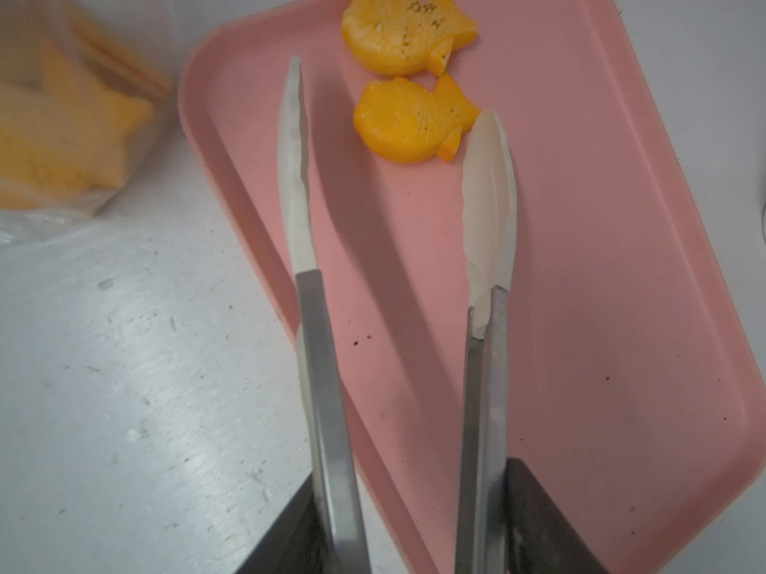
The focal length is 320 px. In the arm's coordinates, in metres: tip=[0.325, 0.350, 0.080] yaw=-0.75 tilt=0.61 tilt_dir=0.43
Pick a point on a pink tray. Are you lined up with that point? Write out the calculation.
Pink tray: pixel (640, 427)
Going straight down, the gripper lands at: (370, 425)
Error right in the picture ≈ 0.157 m
Error up in the picture ≈ -0.010 m
Picture right, in the arm's axes = (cos(yaw), sin(yaw)) = (cos(-0.75), sin(-0.75)) = (0.732, -0.682)
Picture up, in the arm's axes = (-sin(yaw), cos(yaw)) = (0.682, 0.732)
Move = error right · picture right + error up · picture up = 0.157 · (0.732, -0.682) + (-0.010) · (0.682, 0.732) = (0.108, -0.114) m
Target = tip + move = (0.325, 0.350) + (0.108, -0.114) = (0.433, 0.236) m
Length of the move = √(0.108² + (-0.114)²) = 0.157 m
Lined up (within 0.02 m)? 0.157 ≥ 0.02, so no
